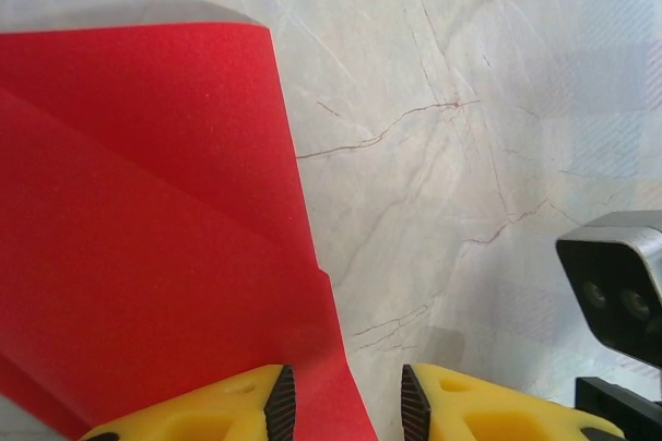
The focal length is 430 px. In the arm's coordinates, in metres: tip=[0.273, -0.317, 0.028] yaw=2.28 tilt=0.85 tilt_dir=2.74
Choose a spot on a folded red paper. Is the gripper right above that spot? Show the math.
Folded red paper: at (142, 234)
Spot straight below the gripper: (314, 370)
Gap right in the image ≈ -0.037 m
Gap up in the image ≈ 0.035 m
Image right, in the arm's axes = (cos(yaw), sin(yaw)) = (cos(2.28), sin(2.28)) = (-0.651, 0.759)
Image up, in the arm's axes = (-sin(yaw), cos(yaw)) = (-0.759, -0.651)
Move = gap right × image right + gap up × image up = -0.037 × (-0.651, 0.759) + 0.035 × (-0.759, -0.651) = (-0.002, -0.051) m
New position = tip + move = (0.273, -0.317) + (-0.002, -0.051) = (0.271, -0.368) m
Distance to move = √((-0.002)² + (-0.051)²) = 0.051 m
Lined up (within 0.02 m)? 0.051 ≥ 0.02, so no
